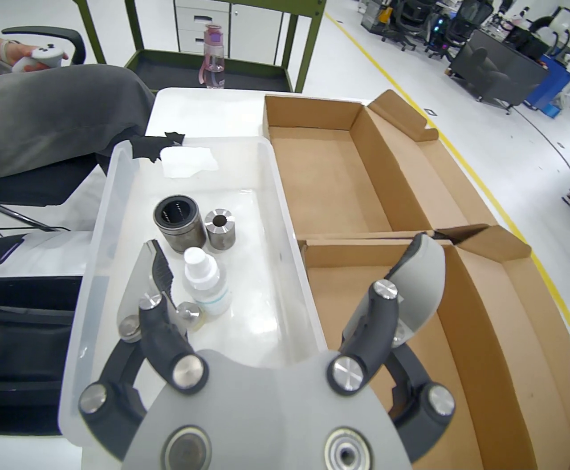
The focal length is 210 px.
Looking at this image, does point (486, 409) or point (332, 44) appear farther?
point (332, 44)

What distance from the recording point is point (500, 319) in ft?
0.818

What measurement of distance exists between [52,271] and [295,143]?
62.5cm

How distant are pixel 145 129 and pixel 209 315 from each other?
1.616ft

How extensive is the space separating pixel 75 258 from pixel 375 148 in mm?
720

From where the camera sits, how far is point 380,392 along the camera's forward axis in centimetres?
24.1

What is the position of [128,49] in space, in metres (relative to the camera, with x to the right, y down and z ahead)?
(-1.372, -1.694, 1.859)

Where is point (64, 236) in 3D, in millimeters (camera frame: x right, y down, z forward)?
(-541, 17, 527)

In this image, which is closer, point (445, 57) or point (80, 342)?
point (80, 342)

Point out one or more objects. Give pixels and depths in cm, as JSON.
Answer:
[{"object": "bottle", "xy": [206, 280], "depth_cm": 20.3}, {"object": "bin", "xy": [278, 188], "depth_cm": 25.6}]

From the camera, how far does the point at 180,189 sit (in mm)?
347

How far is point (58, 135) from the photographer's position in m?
0.437

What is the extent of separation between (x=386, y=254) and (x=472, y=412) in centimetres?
22.1

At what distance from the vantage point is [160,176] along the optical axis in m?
0.317

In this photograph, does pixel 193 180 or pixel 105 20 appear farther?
pixel 105 20

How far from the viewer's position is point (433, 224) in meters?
0.298

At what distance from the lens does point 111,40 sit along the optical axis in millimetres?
1922

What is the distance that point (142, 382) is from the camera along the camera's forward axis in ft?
0.740
